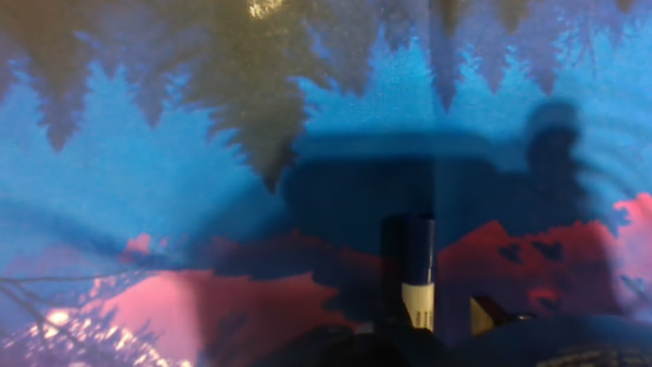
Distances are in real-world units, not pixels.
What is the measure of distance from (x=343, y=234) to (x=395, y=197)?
3.0 cm

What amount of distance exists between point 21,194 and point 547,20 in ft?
0.798

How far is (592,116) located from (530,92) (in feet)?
0.107

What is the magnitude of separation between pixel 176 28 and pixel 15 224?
11.1cm

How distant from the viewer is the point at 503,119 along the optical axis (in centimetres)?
24.4

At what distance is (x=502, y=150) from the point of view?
0.811ft

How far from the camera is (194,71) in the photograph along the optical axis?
23.3 centimetres

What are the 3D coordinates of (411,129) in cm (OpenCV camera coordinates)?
(3.9, -2.5, 24.3)

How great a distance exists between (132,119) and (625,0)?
0.225 metres

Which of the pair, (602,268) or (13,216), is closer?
(13,216)

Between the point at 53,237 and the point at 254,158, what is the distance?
0.311 ft

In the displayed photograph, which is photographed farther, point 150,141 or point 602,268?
point 602,268

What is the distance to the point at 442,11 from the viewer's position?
0.233 meters

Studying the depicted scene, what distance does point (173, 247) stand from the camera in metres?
0.247

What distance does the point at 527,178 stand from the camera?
25.1cm

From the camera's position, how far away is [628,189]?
0.837 ft

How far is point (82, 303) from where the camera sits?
0.250 metres

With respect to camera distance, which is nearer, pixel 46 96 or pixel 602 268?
pixel 46 96

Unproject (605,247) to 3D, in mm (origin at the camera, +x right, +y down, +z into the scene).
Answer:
(138, 32, 260)

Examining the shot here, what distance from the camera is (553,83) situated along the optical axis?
242mm

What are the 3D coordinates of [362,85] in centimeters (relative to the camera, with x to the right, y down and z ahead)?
(1.6, -4.4, 23.8)
